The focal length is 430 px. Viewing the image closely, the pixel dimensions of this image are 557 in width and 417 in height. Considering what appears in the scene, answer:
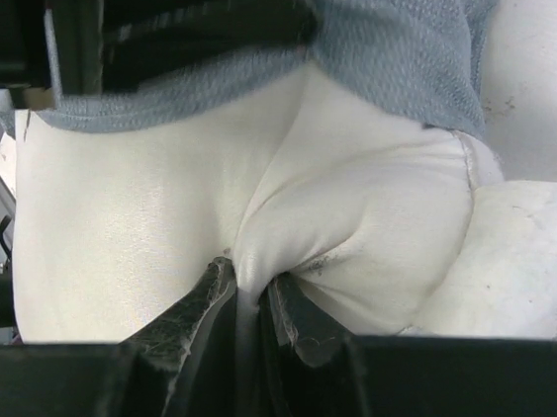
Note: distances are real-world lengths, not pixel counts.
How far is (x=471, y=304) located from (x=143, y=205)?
10.8 centimetres

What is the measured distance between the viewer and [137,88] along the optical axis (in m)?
0.134

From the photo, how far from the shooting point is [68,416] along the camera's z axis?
0.031m

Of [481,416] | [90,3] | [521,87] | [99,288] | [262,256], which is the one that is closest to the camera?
[481,416]

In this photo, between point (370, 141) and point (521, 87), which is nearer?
point (370, 141)

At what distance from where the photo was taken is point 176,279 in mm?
149

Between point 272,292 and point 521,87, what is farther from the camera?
point 521,87

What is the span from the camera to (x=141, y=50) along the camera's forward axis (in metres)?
0.124

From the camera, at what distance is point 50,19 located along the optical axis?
0.306 ft

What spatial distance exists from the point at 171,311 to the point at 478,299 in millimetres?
83

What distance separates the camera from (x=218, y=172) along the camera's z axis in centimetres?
14.6

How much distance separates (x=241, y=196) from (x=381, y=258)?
0.049 metres

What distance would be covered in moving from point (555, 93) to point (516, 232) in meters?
0.162

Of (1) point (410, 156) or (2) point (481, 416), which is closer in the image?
(2) point (481, 416)

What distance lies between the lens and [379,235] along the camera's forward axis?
0.125 metres

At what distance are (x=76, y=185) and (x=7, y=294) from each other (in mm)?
385

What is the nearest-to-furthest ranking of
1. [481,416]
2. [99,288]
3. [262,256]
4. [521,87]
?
1. [481,416]
2. [262,256]
3. [99,288]
4. [521,87]

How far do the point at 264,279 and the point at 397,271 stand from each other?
0.126 ft

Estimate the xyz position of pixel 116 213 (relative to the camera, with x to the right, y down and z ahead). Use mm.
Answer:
(-59, 2, 156)

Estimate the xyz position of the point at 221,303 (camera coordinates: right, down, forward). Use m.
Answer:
(-0.013, 0.022, 0.102)

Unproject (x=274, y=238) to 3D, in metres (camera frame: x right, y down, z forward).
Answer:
(-0.001, 0.008, 0.120)

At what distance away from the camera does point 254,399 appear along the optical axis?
0.351 feet

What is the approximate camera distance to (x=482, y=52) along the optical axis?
26.6 cm
